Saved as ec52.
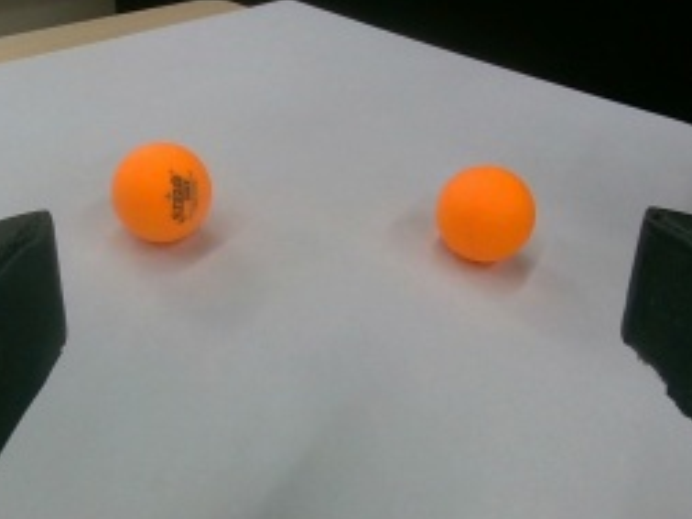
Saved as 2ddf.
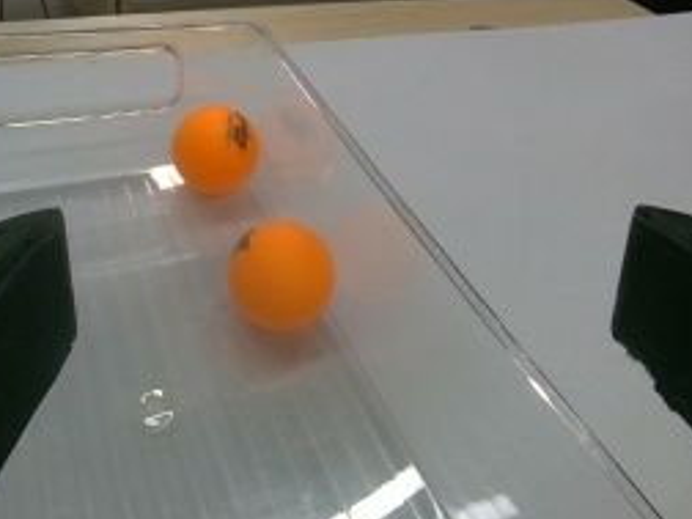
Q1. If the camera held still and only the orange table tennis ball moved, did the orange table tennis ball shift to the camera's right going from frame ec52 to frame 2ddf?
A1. Yes.

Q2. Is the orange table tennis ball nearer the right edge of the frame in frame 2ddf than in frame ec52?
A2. Yes.

